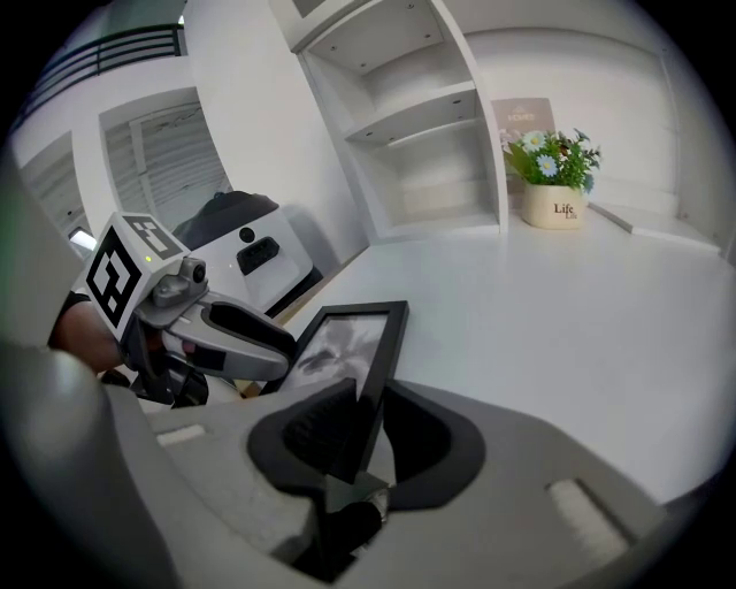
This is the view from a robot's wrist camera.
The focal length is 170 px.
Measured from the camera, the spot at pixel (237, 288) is 0.479 m away.
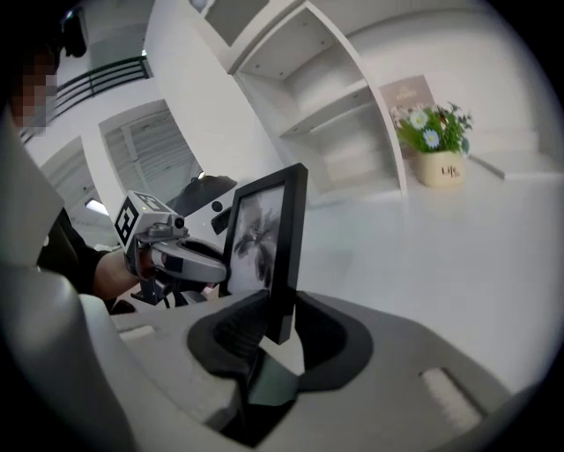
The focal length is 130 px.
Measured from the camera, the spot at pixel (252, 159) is 0.779 m away.
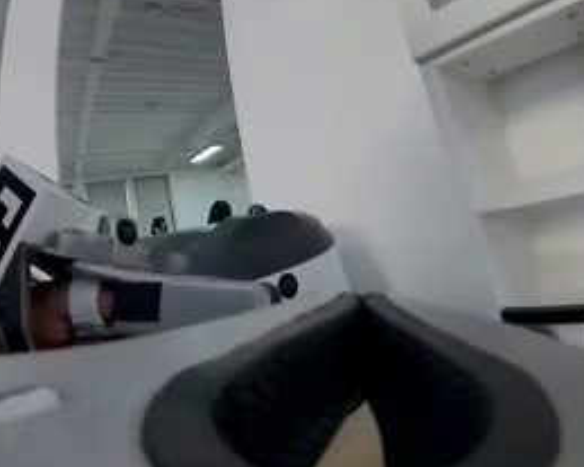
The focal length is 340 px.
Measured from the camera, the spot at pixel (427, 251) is 0.881 m away.
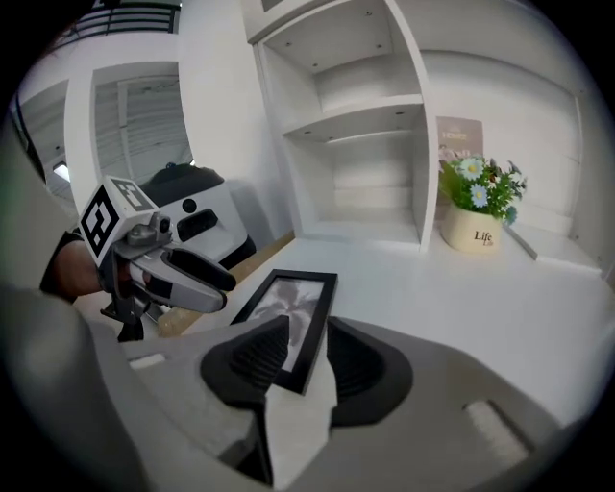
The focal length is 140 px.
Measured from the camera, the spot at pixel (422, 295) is 0.159 m away.
